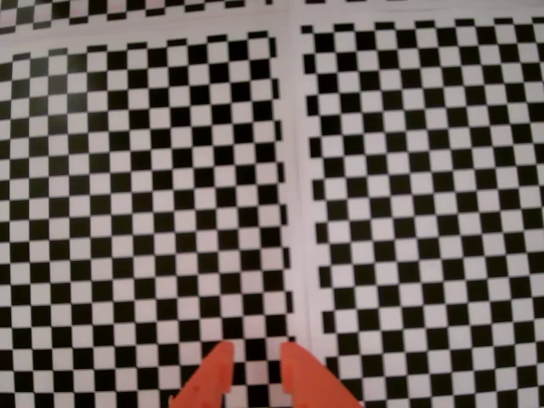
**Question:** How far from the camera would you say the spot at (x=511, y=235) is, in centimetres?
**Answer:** 8.9 centimetres

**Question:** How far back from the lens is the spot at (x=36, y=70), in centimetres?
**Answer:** 8.9 centimetres

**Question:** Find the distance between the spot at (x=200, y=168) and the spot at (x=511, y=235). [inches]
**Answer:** 3.8 inches

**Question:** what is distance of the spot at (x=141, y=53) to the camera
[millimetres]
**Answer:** 89 millimetres

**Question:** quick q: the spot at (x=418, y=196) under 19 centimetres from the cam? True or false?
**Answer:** true

